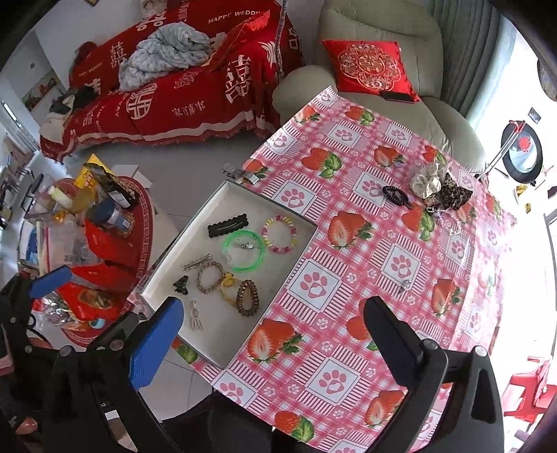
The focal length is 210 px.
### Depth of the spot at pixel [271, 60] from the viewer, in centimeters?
72.2 cm, roughly.

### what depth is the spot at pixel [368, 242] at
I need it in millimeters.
Roughly 382 mm.

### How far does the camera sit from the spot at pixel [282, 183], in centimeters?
Its depth is about 44.8 cm.

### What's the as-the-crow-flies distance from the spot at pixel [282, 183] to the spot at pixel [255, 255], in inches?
Close to 6.7 in.

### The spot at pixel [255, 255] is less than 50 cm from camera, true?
Yes.

